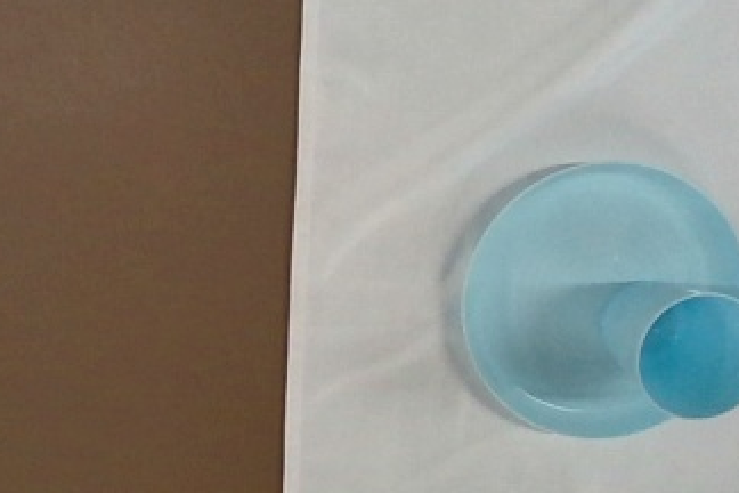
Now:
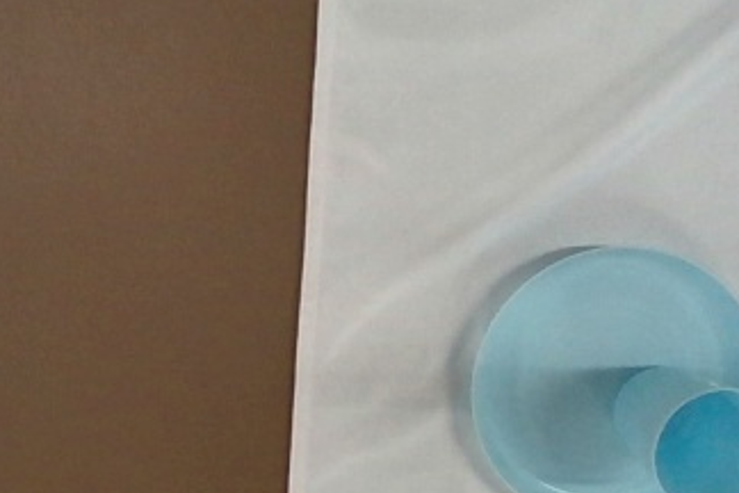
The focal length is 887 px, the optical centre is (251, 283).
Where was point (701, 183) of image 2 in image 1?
[686, 99]
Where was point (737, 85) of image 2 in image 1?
[721, 0]
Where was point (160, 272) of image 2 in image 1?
[157, 198]
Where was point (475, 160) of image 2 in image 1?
[462, 80]
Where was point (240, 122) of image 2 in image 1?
[231, 47]
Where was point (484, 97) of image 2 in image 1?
[470, 17]
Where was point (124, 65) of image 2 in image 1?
out of view
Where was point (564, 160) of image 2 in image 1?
[550, 79]
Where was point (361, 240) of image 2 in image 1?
[352, 162]
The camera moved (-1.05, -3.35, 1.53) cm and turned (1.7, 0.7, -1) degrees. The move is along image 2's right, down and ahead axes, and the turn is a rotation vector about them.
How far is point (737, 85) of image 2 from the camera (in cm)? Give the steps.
In image 1: (721, 0)
Lens distortion: small
Corrected for the turn = (721, 0) rotated by (-1.7, -0.7, 1) degrees = (708, 38)
Shift in y = 38 - 85 = -47 px
Pixels from centre = 38 - 283 = -245 px
Depth = (focal length * move down - pixels from centre * move ahead) / shift = (887 * (-3.35) - (-245) * 1.53) / (-47) = (-2971.45 - (-374.85)) / (-47) = -2596.6 / (-47) = 55.2 cm
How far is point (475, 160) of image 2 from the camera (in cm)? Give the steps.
In image 1: (462, 80)
Lens distortion: small
Corrected for the turn = (462, 80) rotated by (-1.7, -0.7, 1) degrees = (453, 112)
Shift in y = 112 - 160 = -48 px
Pixels from centre = 112 - 283 = -171 px
Depth = (focal length * move down - pixels from centre * move ahead) / shift = (887 * (-3.35) - (-171) * 1.53) / (-48) = (-2971.45 - (-261.63)) / (-48) = -2709.82 / (-48) = 56.5 cm
